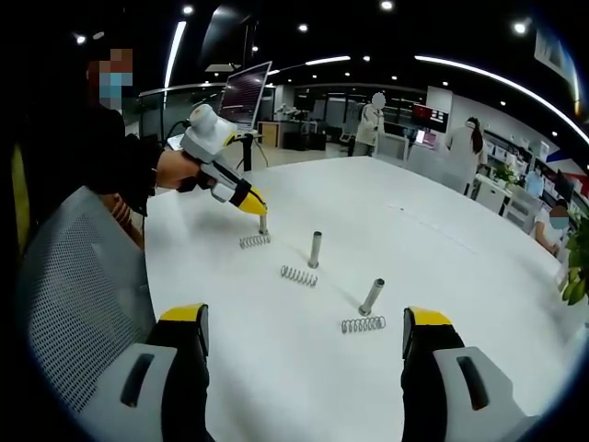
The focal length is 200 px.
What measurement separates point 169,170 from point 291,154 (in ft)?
14.77

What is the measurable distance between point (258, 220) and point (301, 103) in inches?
202.17

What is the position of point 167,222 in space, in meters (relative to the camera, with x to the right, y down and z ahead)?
(-0.300, -0.003, 0.357)

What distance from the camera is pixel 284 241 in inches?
13.42

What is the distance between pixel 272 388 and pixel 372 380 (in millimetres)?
101

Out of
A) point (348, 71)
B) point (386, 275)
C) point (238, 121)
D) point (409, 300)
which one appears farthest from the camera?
point (348, 71)

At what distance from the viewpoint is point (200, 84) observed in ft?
13.53

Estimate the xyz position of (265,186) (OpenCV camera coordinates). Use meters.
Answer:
(-0.110, -0.110, 0.558)

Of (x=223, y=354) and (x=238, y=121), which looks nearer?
(x=223, y=354)

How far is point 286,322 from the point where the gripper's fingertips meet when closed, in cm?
10.0

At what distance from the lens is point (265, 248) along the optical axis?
1.055ft

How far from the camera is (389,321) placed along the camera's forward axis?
0.21m

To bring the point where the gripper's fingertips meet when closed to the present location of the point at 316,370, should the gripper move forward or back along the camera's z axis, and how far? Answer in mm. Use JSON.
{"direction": "forward", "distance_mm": 31}

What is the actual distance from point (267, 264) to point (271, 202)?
217 mm

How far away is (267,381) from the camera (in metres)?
0.14

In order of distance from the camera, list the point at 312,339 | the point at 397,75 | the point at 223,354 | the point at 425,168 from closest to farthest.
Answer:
the point at 223,354
the point at 312,339
the point at 425,168
the point at 397,75

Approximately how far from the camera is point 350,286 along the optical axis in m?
0.26

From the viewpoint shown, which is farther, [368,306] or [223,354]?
[368,306]

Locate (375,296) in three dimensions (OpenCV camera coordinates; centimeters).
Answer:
(8.4, 8.3, 20.2)

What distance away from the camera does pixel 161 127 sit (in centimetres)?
402.0

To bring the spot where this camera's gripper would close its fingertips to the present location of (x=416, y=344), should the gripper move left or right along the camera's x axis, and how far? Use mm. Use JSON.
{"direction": "right", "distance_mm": 51}

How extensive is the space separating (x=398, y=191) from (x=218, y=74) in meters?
6.33

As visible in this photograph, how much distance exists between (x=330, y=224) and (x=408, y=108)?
602.0 centimetres

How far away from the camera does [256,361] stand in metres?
0.16

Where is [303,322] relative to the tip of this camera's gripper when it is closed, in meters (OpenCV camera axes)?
(-0.004, 0.054, 0.082)

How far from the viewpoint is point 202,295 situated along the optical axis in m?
0.22

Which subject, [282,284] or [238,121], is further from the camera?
[238,121]
